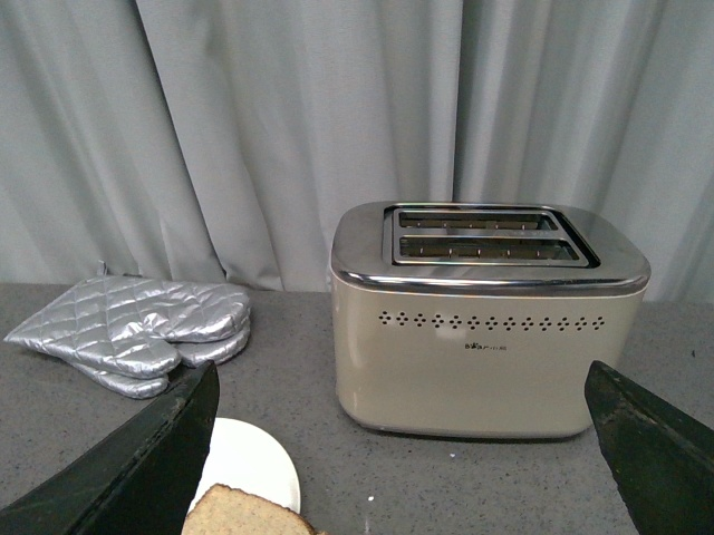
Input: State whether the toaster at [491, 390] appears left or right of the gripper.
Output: right
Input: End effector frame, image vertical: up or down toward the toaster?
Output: down
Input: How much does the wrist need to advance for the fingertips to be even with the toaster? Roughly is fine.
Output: ~7in
